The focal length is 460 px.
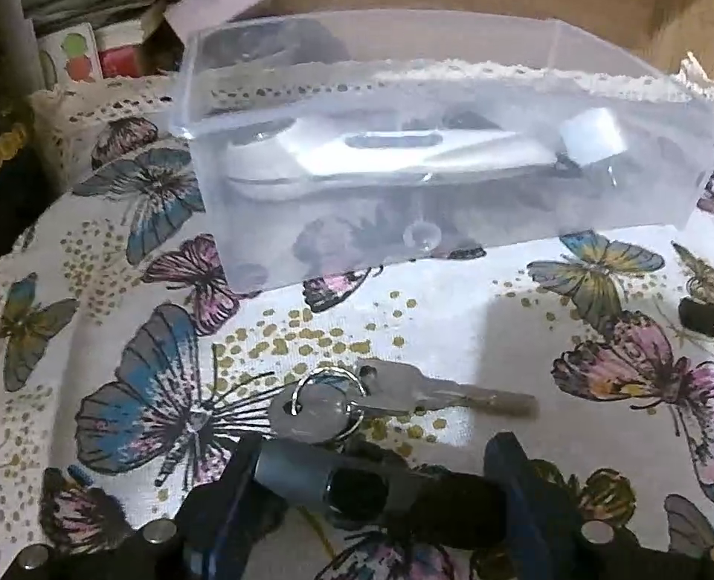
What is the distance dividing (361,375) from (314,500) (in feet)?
0.185

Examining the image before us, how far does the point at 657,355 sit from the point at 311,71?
0.269 meters

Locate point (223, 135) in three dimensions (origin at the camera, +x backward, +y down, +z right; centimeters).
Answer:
(-12.3, -4.5, -3.9)

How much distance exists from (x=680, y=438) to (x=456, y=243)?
11.9 centimetres

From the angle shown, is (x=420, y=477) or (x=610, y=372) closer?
(x=420, y=477)

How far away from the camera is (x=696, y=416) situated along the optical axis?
132 millimetres

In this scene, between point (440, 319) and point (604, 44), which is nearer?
point (440, 319)

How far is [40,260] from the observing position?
0.189 metres

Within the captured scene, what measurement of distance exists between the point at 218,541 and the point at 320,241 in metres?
0.115

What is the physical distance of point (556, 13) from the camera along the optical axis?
0.376 meters

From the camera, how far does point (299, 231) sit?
0.160 metres

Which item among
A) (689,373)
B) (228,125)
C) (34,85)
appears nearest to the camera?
(228,125)

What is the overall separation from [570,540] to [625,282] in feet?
0.485

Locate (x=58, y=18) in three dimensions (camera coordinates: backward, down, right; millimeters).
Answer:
(-191, -164, -178)

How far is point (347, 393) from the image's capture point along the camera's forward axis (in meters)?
0.143

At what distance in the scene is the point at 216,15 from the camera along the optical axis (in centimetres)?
26.0

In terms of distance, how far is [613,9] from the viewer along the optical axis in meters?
0.375

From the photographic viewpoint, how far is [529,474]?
89mm

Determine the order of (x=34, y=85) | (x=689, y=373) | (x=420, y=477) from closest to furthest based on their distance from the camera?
(x=420, y=477), (x=689, y=373), (x=34, y=85)

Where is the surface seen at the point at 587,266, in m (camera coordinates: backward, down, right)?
(-0.186, -0.012, 0.102)

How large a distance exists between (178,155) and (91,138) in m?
0.072

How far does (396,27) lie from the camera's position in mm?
260

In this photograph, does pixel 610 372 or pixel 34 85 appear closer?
pixel 610 372
